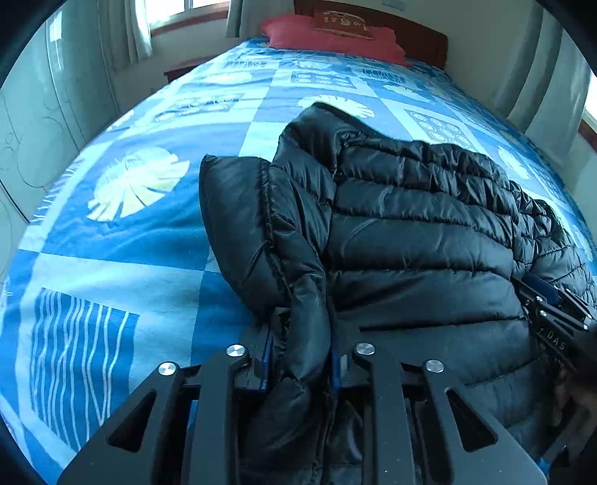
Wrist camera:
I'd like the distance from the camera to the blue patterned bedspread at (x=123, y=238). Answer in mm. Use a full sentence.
Measured from the camera, the blue patterned bedspread at (x=123, y=238) is 158 mm away.
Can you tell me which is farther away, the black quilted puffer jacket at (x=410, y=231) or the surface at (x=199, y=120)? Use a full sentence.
Of the black quilted puffer jacket at (x=410, y=231) and the surface at (x=199, y=120), the one with the larger depth is the surface at (x=199, y=120).
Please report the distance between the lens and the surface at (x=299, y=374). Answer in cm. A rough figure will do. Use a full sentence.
Seen from the camera, the surface at (x=299, y=374) lies at a depth of 7 cm.
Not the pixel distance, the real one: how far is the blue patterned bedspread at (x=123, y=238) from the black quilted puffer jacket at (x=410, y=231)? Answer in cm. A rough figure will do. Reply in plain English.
Straight-line distance, the blue patterned bedspread at (x=123, y=238) to the black quilted puffer jacket at (x=410, y=231): 23 cm.
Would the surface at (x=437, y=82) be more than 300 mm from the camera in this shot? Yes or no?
yes
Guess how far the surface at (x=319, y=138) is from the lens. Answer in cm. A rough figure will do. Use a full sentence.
From the viewpoint of this photo, the surface at (x=319, y=138) is 15 cm away.
